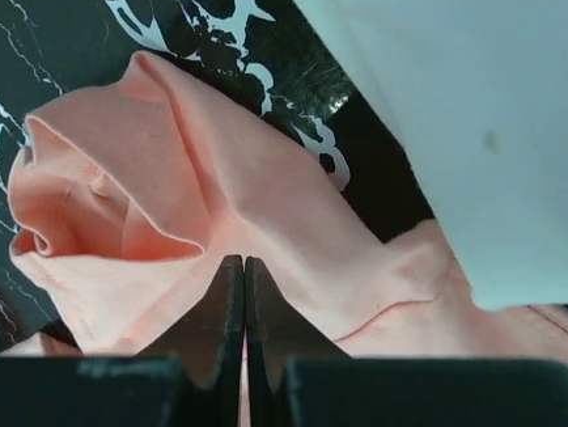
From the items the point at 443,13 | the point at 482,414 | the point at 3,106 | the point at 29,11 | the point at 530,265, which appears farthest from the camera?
the point at 3,106

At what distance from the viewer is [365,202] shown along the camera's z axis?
16.8cm

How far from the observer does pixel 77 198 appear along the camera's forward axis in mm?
216

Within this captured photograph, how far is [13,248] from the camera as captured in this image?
22.4cm

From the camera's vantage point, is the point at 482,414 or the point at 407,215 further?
the point at 407,215

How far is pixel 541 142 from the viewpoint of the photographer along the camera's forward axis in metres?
0.108

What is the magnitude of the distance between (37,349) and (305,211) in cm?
24.4

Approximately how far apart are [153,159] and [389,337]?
0.099 m

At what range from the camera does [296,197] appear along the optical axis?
0.162m

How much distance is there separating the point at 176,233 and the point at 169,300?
0.075m

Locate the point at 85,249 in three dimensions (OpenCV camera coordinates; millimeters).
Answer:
(-86, 16, 218)

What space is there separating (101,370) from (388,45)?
0.096 meters

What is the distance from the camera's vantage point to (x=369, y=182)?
16.3cm

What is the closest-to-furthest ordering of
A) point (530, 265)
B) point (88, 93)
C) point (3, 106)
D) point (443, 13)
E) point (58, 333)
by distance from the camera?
point (443, 13) → point (530, 265) → point (88, 93) → point (3, 106) → point (58, 333)

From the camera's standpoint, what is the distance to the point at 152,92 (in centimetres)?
16.4

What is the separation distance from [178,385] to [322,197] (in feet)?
0.415

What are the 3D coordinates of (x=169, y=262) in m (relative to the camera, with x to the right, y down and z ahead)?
(-0.042, 0.018, 0.187)

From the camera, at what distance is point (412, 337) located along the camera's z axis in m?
0.175

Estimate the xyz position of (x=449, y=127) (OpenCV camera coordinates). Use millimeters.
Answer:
(36, -19, 114)

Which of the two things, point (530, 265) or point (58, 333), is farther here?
point (58, 333)

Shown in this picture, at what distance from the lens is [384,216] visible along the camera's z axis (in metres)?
0.168

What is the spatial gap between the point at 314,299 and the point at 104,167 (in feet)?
0.252
